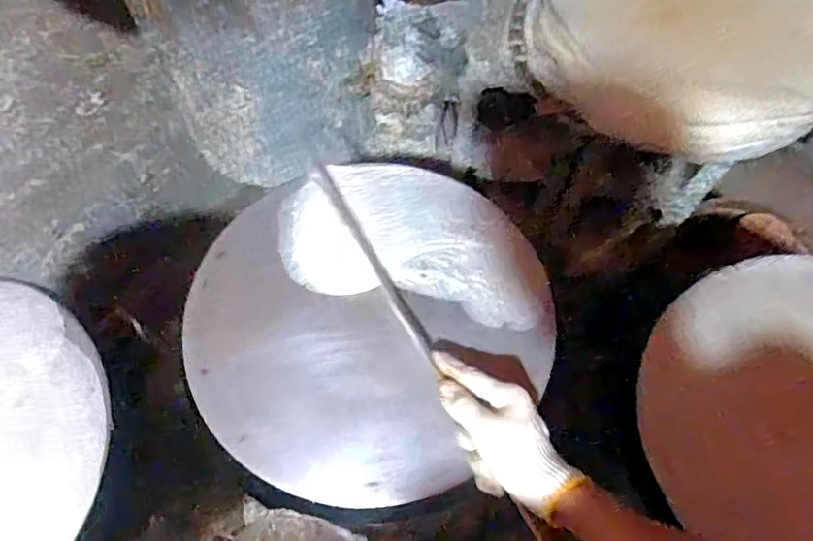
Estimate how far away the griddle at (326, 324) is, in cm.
59.9
